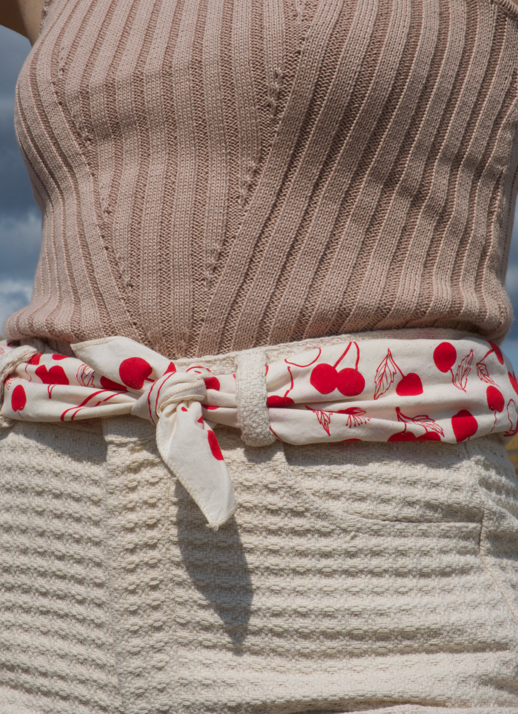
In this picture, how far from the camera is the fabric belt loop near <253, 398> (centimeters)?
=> 48.2
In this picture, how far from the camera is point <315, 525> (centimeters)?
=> 47.9
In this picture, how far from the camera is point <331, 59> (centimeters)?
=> 50.5
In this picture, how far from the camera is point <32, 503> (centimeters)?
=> 52.7
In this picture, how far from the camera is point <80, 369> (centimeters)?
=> 52.3
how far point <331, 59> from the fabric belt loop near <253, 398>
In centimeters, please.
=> 21.6
